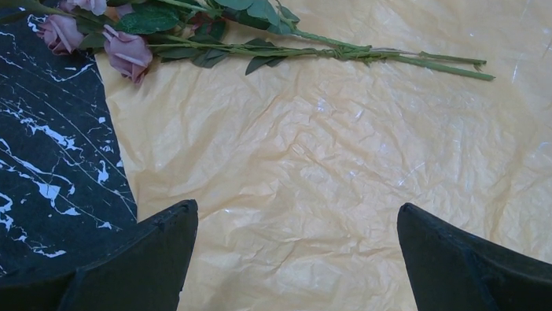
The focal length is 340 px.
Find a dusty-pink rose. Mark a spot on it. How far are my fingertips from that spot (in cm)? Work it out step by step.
Where the fingertips would meet: pixel (295, 209), depth ~ 14.9 cm
Dusty-pink rose: pixel (125, 46), depth ~ 29.8 cm
Ahead = object depth - fingertip depth = 29.8 - 14.9 = 14.9 cm
Right of the fingertips ~ -15.4 cm
Down from the fingertips ~ -12.5 cm
Distance = sqrt(ahead**2 + right**2 + down**2) = sqrt(14.9**2 + (-15.4)**2 + (-12.5)**2) = 24.8 cm
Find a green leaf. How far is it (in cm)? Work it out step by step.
Pixel: (262, 11)
Edge pixels: (252, 4), (278, 15)
Span in pixels = sqrt((278 - 252)**2 + (15 - 4)**2) = 28 px
Actual span ~ 2.6 cm
Distance from the camera = focal length * actual span / span in pixels = 340 * 2.6 / 28 = 31.6 cm
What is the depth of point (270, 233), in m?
0.305
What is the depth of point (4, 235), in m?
0.299
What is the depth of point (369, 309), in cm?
31.1
